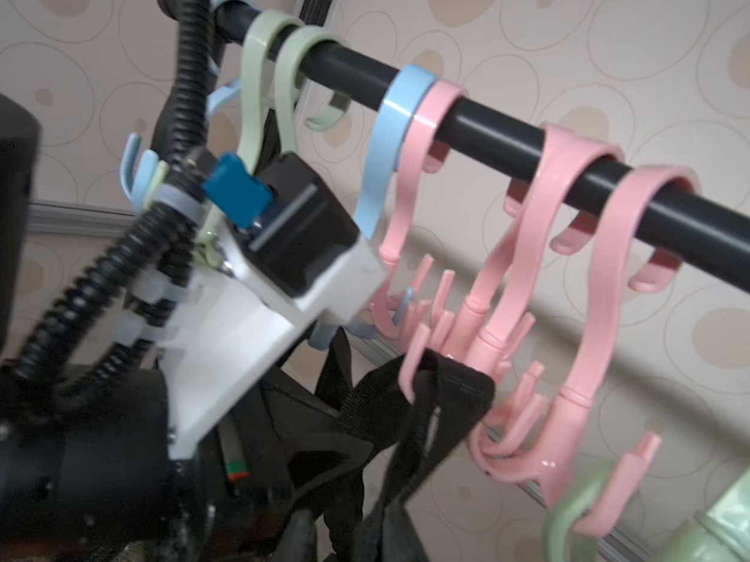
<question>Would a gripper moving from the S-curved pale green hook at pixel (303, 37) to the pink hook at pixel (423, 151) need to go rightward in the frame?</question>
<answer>yes</answer>
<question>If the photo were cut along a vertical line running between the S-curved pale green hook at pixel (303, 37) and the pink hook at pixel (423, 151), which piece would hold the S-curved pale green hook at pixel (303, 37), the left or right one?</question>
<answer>left</answer>
